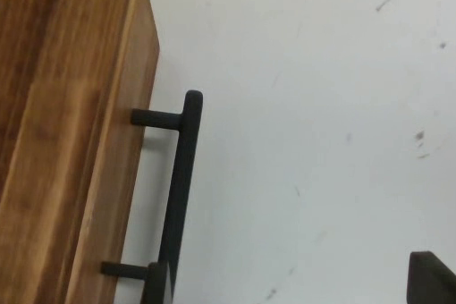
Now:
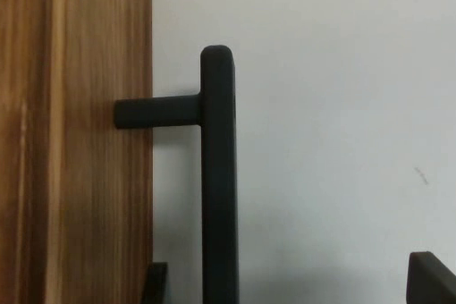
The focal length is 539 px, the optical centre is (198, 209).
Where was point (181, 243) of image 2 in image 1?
[156, 208]
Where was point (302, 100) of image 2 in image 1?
[242, 139]
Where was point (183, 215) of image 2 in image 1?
[160, 192]
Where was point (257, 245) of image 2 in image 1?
[202, 216]
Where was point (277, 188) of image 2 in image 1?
[220, 185]
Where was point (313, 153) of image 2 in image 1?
[244, 169]
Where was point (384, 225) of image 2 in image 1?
[277, 215]
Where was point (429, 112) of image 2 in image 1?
[311, 158]
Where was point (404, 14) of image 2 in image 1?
[306, 103]
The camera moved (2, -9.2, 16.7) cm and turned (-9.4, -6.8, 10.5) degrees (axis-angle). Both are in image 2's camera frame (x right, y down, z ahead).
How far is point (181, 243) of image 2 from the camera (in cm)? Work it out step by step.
Match in image 1: (156, 208)
Lens distortion: small
Corrected for the turn = (156, 208) rotated by (9.4, 6.8, -10.5) degrees = (212, 121)
Disparity in y = 121 - 243 = -122 px
Pixels from centre = 121 - 209 = -88 px
Depth = (focal length · move down - pixels from centre · move ahead) / disparity = (539 · (-9.2) - (-88) · 16.7) / (-122) = (-4958.8 - (-1469.6)) / (-122) = -3489.2 / (-122) = 28.6 cm
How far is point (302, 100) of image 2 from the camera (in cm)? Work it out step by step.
Match in image 1: (242, 139)
Lens distortion: small
Corrected for the turn = (242, 139) rotated by (9.4, 6.8, -10.5) degrees = (287, 31)
Disparity in y = 31 - 100 = -69 px
Pixels from centre = 31 - 209 = -178 px
Depth = (focal length · move down - pixels from centre · move ahead) / disparity = (539 · (-9.2) - (-178) · 16.7) / (-69) = (-4958.8 - (-2972.6)) / (-69) = -1986.2 / (-69) = 28.8 cm
